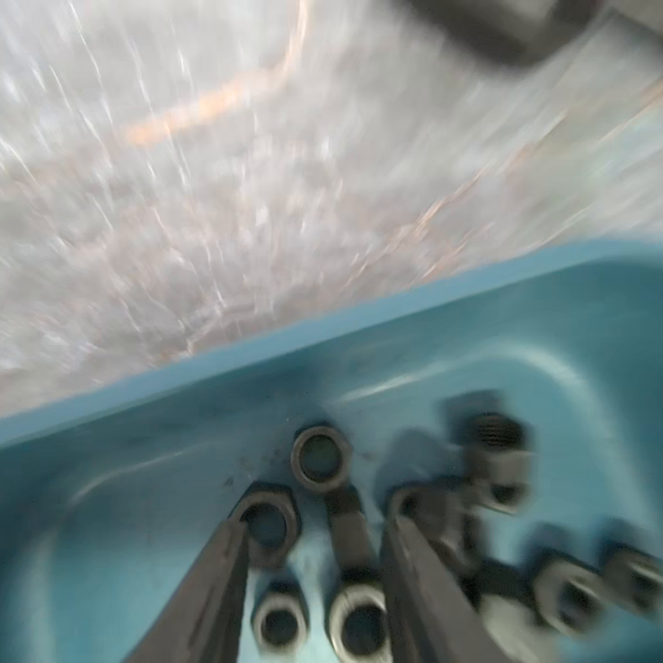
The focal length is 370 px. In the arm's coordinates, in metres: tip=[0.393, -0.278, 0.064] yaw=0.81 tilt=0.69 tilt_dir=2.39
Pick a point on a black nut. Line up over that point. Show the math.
Black nut: at (633, 574)
Going straight down, the gripper lands at: (308, 500)
Gap right in the image ~ 0.108 m
Gap up in the image ~ -0.020 m
Image right, in the arm's axes = (cos(yaw), sin(yaw)) = (cos(0.81), sin(0.81)) = (0.689, 0.724)
Image up, in the arm's axes = (-sin(yaw), cos(yaw)) = (-0.724, 0.689)
Move = gap right * image right + gap up * image up = 0.108 * (0.689, 0.724) + (-0.020) * (-0.724, 0.689) = (0.089, 0.064) m
New position = tip + move = (0.393, -0.278) + (0.089, 0.064) = (0.482, -0.214) m
Length of the move = sqrt(0.089**2 + 0.064**2) = 0.110 m
Lined up already (within 0.02 m)? 0.110 >= 0.02, so no
